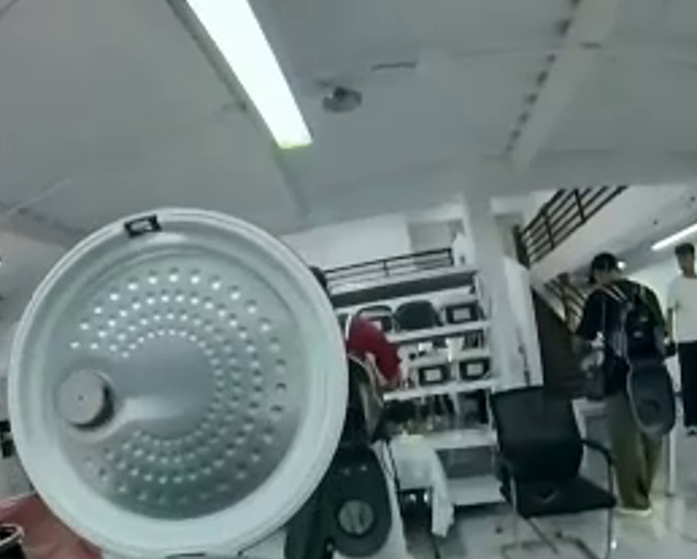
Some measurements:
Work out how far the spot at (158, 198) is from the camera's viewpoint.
125.1 in
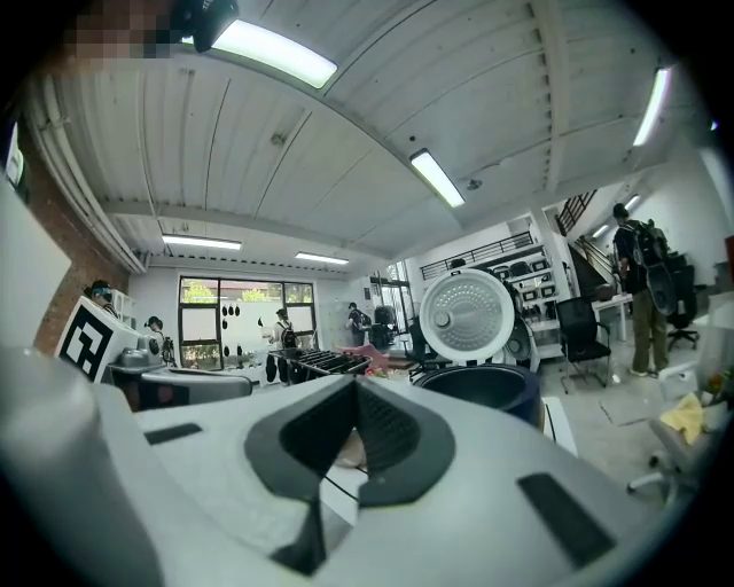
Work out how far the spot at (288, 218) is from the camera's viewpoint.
98.7 in
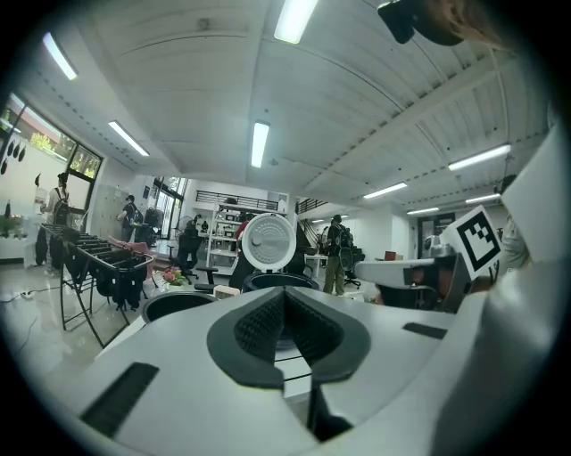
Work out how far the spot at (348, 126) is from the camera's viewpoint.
67.3 in
